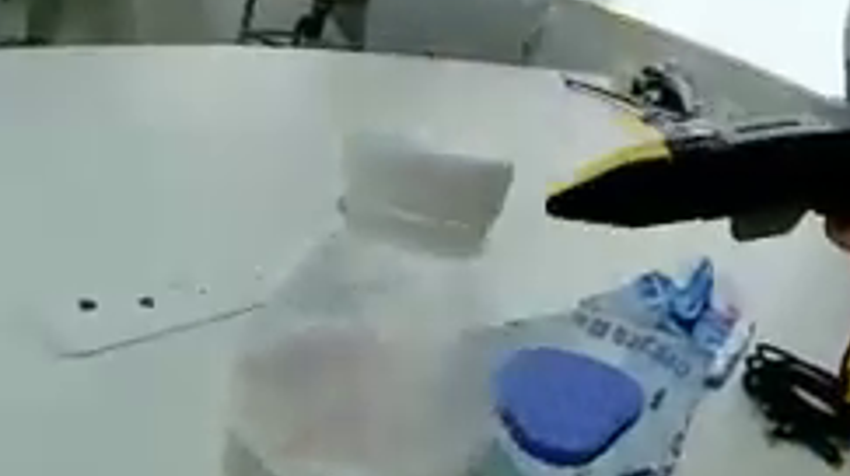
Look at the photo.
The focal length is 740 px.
the white cap seen at (438,197) width estimate: 1.6 cm
spatial distance the white cap seen at (438,197) to the bottle seen at (358,379): 3.9 cm
approx. length of the white cap seen at (438,197): 3.1 cm
the bottle seen at (358,379) z-depth: 14.4 cm
